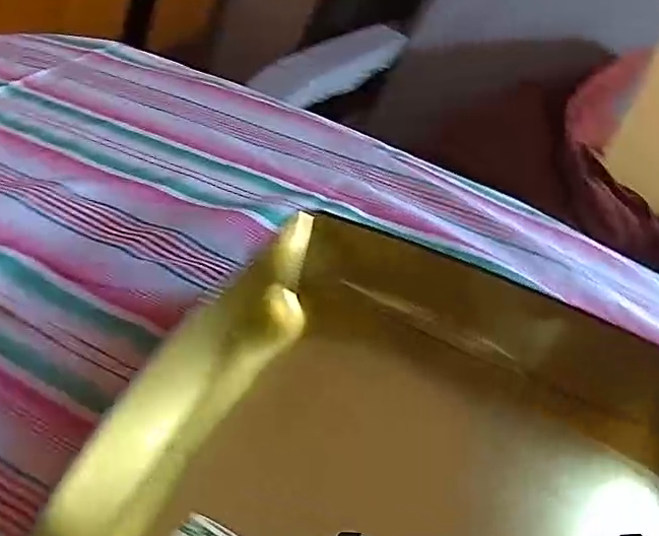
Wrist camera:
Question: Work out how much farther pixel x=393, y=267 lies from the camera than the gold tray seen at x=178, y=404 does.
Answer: 0.093m

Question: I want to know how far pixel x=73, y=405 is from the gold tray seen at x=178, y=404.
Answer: 0.052m

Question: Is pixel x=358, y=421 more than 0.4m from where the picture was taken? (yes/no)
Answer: no

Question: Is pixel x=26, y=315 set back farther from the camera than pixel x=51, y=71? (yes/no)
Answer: no

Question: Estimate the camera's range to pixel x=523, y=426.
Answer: 0.300m

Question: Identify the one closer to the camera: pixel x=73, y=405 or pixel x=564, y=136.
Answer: pixel x=73, y=405

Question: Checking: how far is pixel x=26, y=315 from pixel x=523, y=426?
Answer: 0.261m

